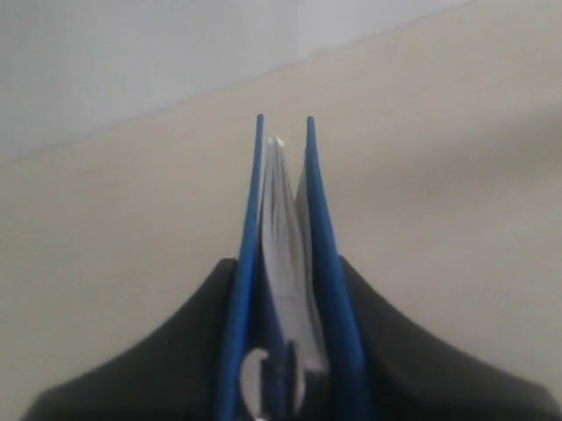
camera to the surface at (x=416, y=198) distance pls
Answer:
about 37.1 centimetres
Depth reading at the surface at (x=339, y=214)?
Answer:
about 37.4 centimetres
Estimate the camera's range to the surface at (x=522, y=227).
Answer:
about 33.8 centimetres
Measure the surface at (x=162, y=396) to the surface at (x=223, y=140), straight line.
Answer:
about 41.3 centimetres
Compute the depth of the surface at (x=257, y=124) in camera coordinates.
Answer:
about 45.1 centimetres
